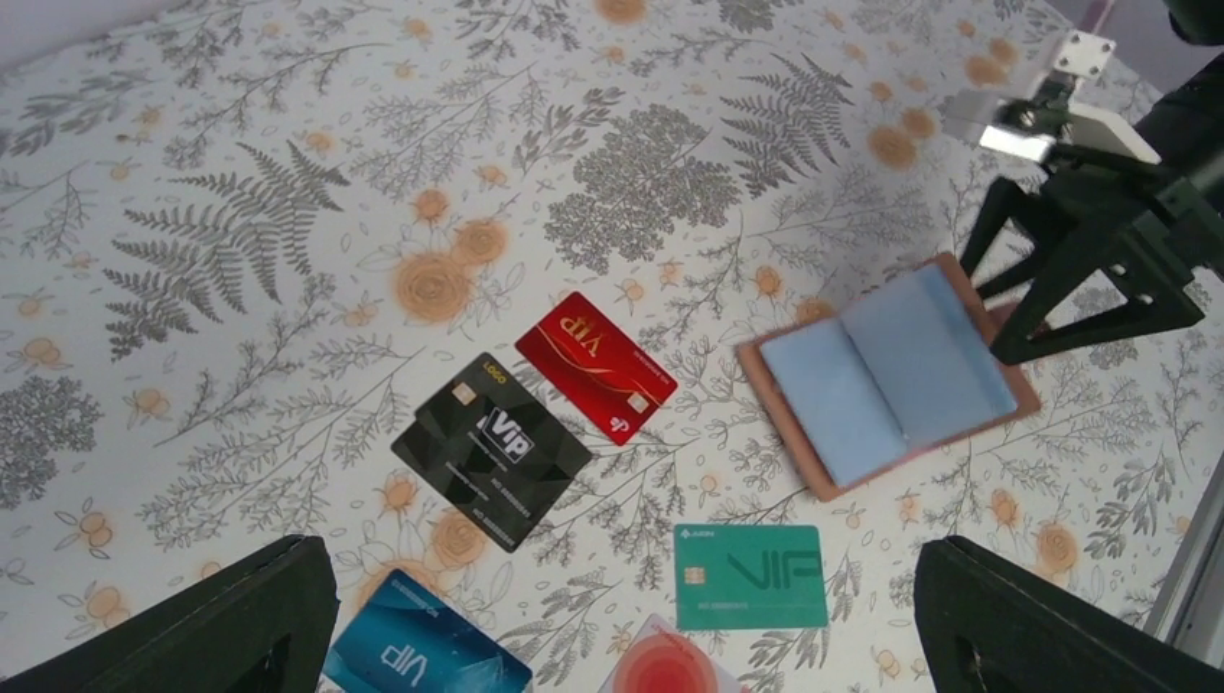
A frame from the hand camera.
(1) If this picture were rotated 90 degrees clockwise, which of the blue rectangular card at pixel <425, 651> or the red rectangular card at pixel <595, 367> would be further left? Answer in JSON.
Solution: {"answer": "the blue rectangular card"}
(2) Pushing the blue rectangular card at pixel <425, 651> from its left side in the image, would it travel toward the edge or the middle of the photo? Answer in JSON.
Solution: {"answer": "the middle"}
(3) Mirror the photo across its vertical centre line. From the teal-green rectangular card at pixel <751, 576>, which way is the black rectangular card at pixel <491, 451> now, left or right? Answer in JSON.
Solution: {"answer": "right"}
